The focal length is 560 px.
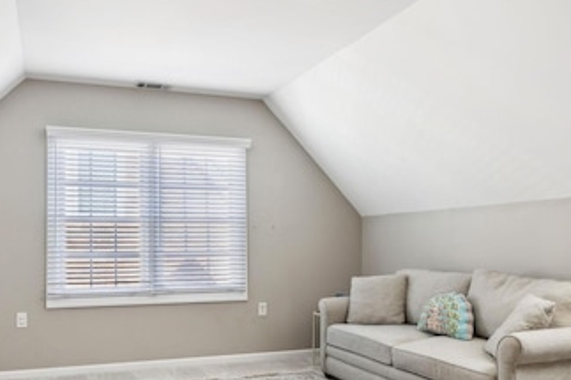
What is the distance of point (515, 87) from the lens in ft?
11.5

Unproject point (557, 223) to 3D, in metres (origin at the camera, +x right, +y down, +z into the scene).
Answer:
(1.77, 0.24, 3.95)

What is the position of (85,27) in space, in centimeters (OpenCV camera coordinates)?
(-131, -105, 366)

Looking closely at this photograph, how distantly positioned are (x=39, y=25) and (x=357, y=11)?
200 cm

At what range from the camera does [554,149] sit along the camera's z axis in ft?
12.1

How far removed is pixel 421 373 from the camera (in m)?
3.45

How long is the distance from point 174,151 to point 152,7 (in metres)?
1.80

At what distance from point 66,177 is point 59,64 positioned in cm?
92

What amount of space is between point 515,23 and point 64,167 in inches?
135

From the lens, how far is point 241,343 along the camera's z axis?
16.9ft

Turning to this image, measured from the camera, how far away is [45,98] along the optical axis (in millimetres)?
4645

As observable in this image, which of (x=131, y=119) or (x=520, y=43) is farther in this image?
(x=131, y=119)

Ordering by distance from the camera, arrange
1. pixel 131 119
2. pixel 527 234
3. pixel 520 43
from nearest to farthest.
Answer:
1. pixel 520 43
2. pixel 527 234
3. pixel 131 119

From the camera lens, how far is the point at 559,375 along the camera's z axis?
3.03m

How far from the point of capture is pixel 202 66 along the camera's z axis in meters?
4.49

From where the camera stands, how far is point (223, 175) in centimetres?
525

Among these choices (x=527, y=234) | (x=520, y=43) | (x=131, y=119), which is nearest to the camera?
(x=520, y=43)

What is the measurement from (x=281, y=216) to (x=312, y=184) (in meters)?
0.46

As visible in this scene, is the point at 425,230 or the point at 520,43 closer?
the point at 520,43

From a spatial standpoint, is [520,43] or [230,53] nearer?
[520,43]

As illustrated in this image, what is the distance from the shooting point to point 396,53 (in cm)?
388

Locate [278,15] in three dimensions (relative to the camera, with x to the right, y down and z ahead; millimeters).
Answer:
(-63, -1060, 3596)

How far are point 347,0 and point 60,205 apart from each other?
2.79 m
